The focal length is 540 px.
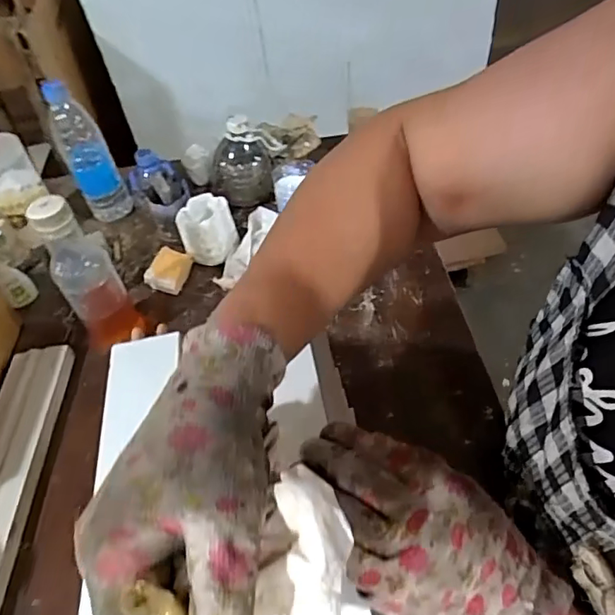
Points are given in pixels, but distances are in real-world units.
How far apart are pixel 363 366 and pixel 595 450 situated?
0.374 metres

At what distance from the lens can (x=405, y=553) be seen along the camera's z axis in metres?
0.243

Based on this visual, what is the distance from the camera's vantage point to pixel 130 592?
0.184 m

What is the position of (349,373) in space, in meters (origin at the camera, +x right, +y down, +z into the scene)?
(0.049, 0.076, 0.619)

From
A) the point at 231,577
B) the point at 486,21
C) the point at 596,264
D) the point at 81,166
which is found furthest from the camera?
the point at 486,21

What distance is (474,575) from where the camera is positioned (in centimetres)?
24.7

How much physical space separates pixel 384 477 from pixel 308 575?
0.244 feet

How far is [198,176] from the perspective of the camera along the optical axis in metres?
0.889

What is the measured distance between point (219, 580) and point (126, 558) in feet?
0.110

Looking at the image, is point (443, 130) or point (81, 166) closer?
point (443, 130)

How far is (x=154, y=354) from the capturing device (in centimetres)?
43.2

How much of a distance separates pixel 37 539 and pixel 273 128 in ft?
2.072

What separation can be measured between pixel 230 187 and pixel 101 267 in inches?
10.03

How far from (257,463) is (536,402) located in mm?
176

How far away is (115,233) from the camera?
84.7 centimetres

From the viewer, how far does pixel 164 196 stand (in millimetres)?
802

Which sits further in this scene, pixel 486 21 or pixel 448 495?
pixel 486 21

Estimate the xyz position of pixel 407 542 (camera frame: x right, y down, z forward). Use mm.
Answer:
(47, 109, 244)

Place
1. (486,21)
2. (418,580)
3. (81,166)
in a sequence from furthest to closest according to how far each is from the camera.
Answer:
(486,21) > (81,166) > (418,580)

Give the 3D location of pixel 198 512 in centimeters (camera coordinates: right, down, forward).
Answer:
(-3.9, 7.3, 19.1)

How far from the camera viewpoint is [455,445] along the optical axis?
553 millimetres

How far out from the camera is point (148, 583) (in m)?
0.188

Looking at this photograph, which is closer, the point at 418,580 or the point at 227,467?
the point at 227,467
